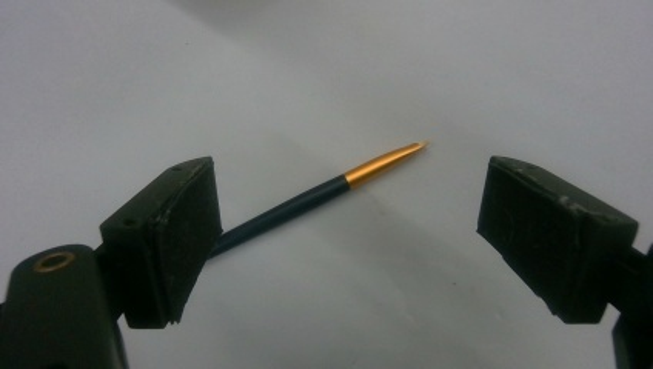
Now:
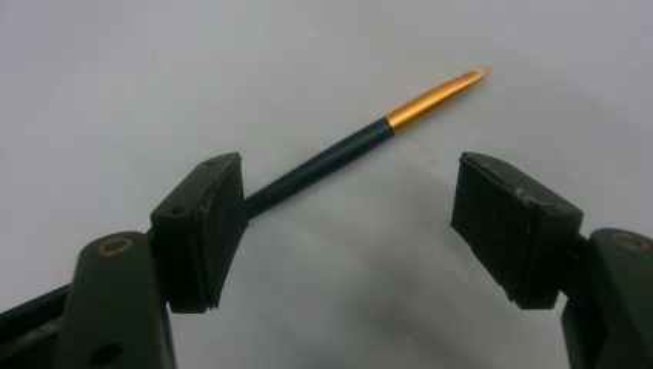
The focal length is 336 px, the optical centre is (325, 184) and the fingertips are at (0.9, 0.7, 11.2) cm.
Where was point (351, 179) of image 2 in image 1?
[312, 224]
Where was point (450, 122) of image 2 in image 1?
[398, 181]
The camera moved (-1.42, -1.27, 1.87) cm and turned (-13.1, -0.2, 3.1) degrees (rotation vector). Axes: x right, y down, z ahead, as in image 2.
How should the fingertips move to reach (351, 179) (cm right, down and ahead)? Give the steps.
Same point in image 1: (312, 224)
Lens distortion: small
Without the rotation = (312, 224) rotated by (13.1, 0.2, -3.1) degrees = (313, 147)
Disparity in x = 313 − 351 = -38 px
Pixels from centre = 313 − 325 = -12 px
Depth = (focal length × move right − pixels from centre × move ahead) ÷ disparity = (336 × (-1.42) − (-12) × 1.87) ÷ (-38) = (-477.12 − (-22.44)) ÷ (-38) = -454.68 ÷ (-38) = 12.0 cm
Right of the camera = (x − centre x) × depth ÷ focal length = (351 − 325) × 12.0 ÷ 336 = 0.9 cm
Down from the camera = (y − centre y) × depth ÷ focal length = (179 − 184) × 12.0 ÷ 336 = -0.2 cm
Offset = (right, down, depth) − fingertips = (0.9, -0.2, 12.0) − (0.9, 0.7, 11.2) = (0.0, -0.9, 0.8) cm
Between the fingers? maybe
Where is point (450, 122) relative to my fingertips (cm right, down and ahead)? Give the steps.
Same point in image 1: (398, 181)
Lens distortion: small
Without the rotation = (398, 181) rotated by (13.1, 0.2, -3.1) degrees = (399, 98)
Disparity in x = 399 − 450 = -51 px
Pixels from centre = 399 − 325 = 74 px
Depth = (focal length × move right − pixels from centre × move ahead) ÷ disparity = (336 × (-1.42) − 74 × 1.87) ÷ (-51) = (-477.12 − 138.38) ÷ (-51) = -615.5 ÷ (-51) = 12.1 cm
Right of the camera = (x − centre x) × depth ÷ focal length = (450 − 325) × 12.1 ÷ 336 = 4.5 cm
Down from the camera = (y − centre y) × depth ÷ focal length = (122 − 184) × 12.1 ÷ 336 = -2.2 cm
Offset = (right, down, depth) − fingertips = (4.5, -2.2, 12.1) − (0.9, 0.7, 11.2) = (3.6, -2.9, 0.9) cm
Between the fingers? no
